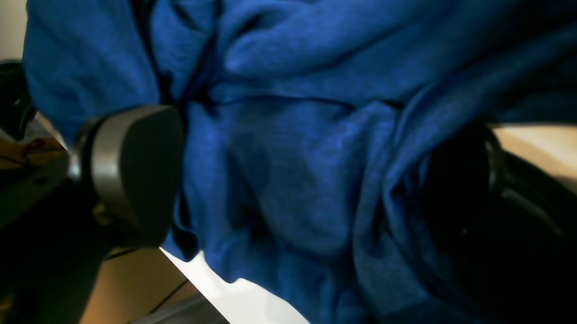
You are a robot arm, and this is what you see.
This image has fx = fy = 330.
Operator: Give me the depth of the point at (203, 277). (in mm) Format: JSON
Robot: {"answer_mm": 205}
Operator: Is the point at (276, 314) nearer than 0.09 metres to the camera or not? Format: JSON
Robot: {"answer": false}
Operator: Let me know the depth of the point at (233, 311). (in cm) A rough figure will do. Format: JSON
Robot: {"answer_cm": 19}
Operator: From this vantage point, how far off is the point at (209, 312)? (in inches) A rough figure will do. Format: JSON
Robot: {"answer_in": 11}
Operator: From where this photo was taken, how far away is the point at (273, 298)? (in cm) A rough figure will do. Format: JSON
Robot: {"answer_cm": 16}
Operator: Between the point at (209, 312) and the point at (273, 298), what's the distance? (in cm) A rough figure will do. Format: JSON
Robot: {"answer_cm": 15}
